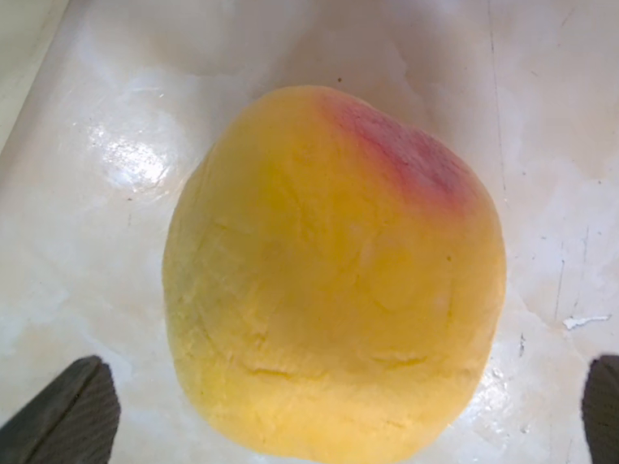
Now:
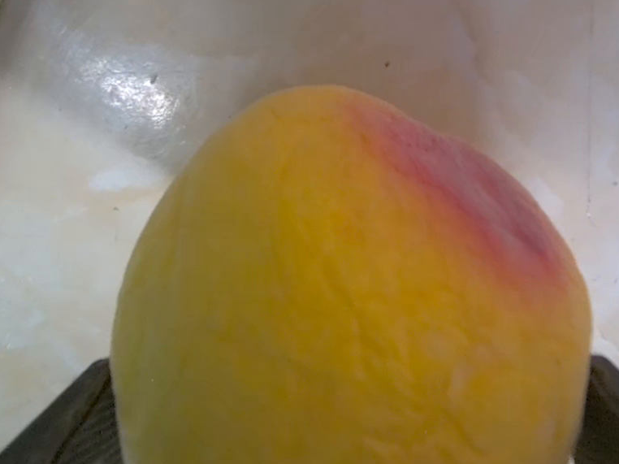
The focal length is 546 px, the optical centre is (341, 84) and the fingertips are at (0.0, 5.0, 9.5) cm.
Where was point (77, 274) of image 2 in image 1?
[96, 256]
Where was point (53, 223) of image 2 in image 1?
[79, 211]
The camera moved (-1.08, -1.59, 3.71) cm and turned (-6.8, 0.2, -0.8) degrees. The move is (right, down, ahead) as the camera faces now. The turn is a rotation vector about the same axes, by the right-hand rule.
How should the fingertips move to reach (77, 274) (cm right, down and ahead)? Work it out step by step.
Match in image 1: (96, 256)
Lens distortion: small
Corrected for the turn = (96, 256) rotated by (6.8, -0.2, 0.8) degrees = (99, 184)
Parallax in y = 184 - 274 = -90 px
Pixels from centre = 184 - 84 = 100 px
Depth = (focal length * move down - pixels from centre * move ahead) / parallax = (546 * (-1.59) - 100 * 3.71) / (-90) = (-868.14 - 371) / (-90) = -1239.14 / (-90) = 13.8 cm
Right of the camera: about -6.7 cm
Down from the camera: about 4.5 cm
From the fingertips = (right, down, depth) - fingertips = (-6.7, 4.5, 13.8) - (0.0, 5.0, 9.5) = (-6.7, -0.5, 4.3) cm
Between the fingers? no
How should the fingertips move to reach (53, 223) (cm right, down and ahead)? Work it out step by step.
Match in image 1: (79, 211)
Lens distortion: small
Corrected for the turn = (79, 211) rotated by (6.8, -0.2, 0.8) degrees = (81, 141)
Parallax in y = 141 - 223 = -82 px
Pixels from centre = 141 - 84 = 57 px
Depth = (focal length * move down - pixels from centre * move ahead) / parallax = (546 * (-1.59) - 57 * 3.71) / (-82) = (-868.14 - 211.47) / (-82) = -1079.61 / (-82) = 13.2 cm
Right of the camera: about -7.0 cm
Down from the camera: about 3.1 cm
From the fingertips = (right, down, depth) - fingertips = (-7.0, 3.1, 13.2) - (0.0, 5.0, 9.5) = (-7.0, -1.9, 3.7) cm
Between the fingers? no
